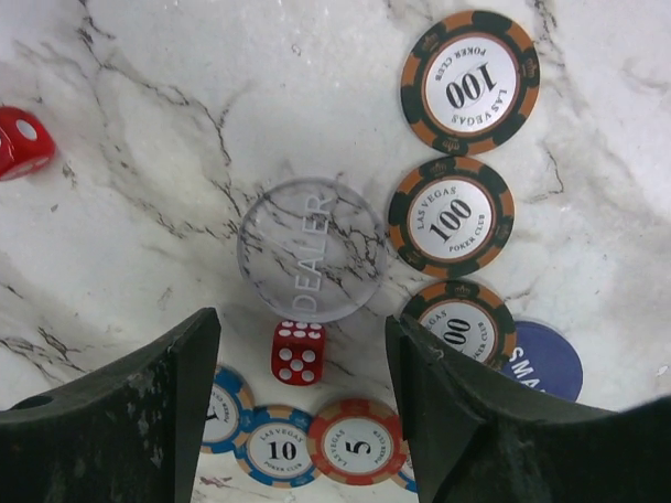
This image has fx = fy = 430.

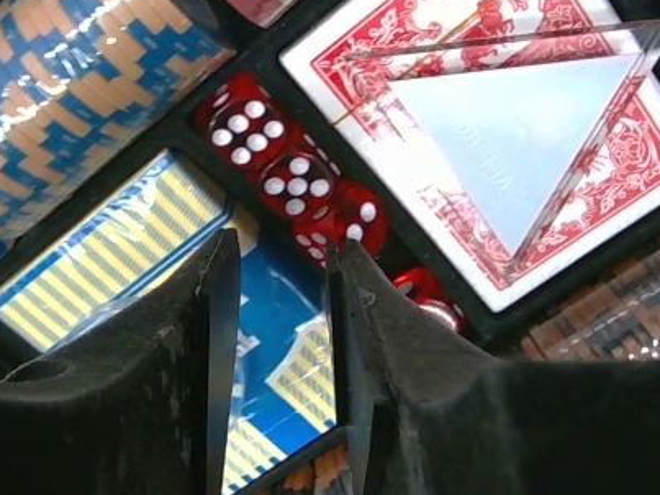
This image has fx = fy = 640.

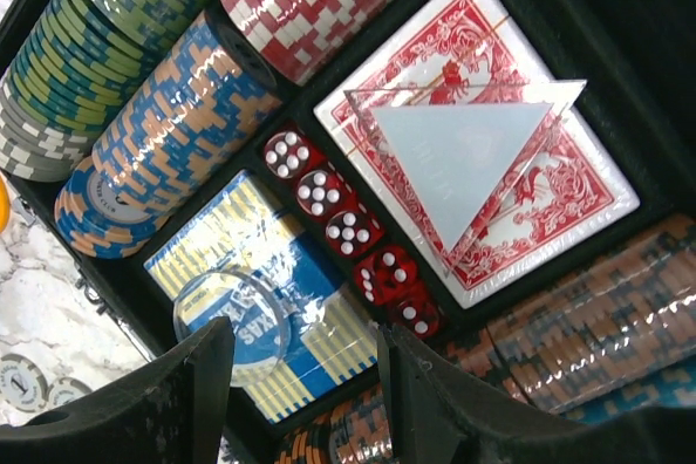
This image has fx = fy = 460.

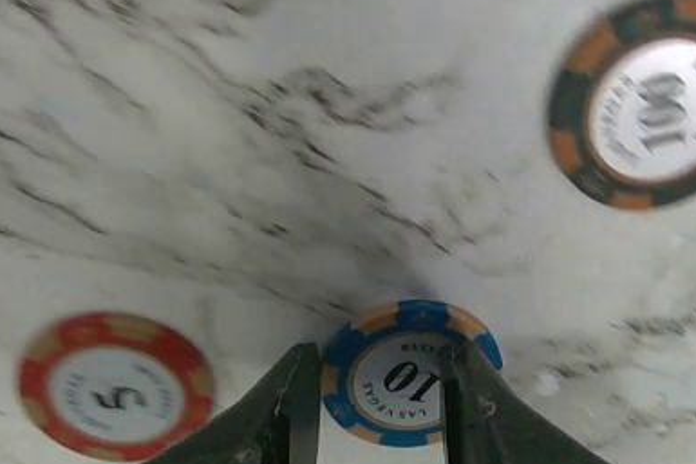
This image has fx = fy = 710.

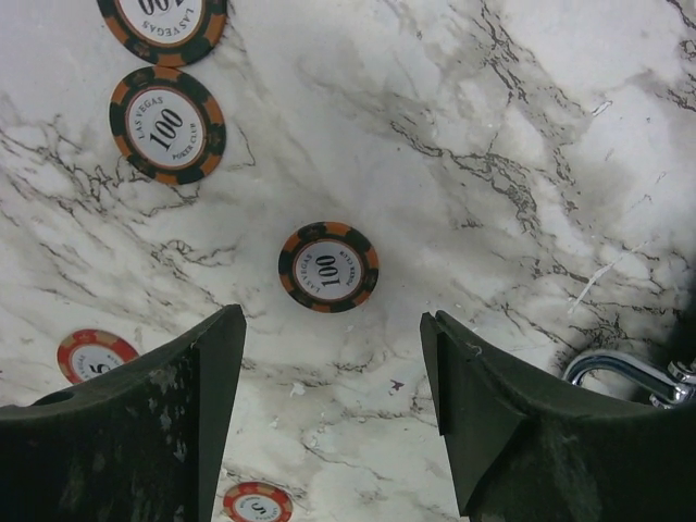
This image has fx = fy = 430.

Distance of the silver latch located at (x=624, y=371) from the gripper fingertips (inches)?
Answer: ~4.6 inches.
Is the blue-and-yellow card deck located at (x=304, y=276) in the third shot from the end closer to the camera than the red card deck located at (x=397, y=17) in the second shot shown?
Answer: No.
